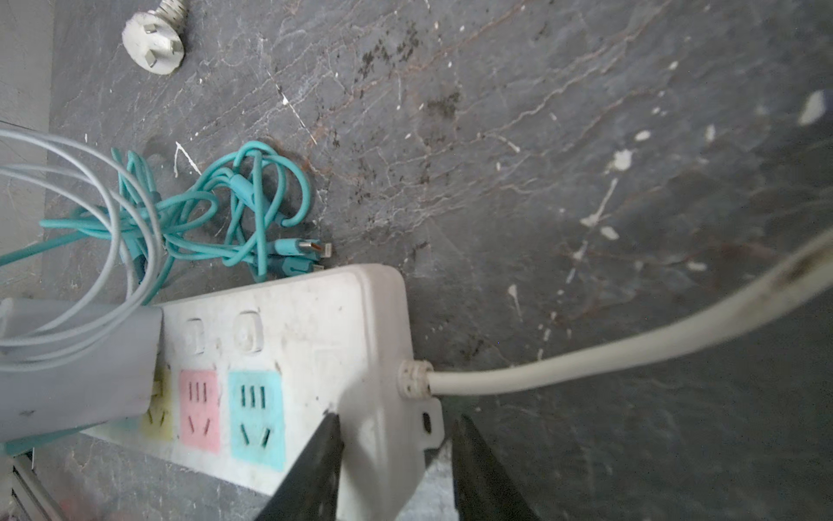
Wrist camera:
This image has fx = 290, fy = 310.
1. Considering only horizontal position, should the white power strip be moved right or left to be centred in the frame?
right
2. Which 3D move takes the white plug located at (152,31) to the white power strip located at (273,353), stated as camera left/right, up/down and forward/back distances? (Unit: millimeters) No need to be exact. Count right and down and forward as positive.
(117, 178, -83)
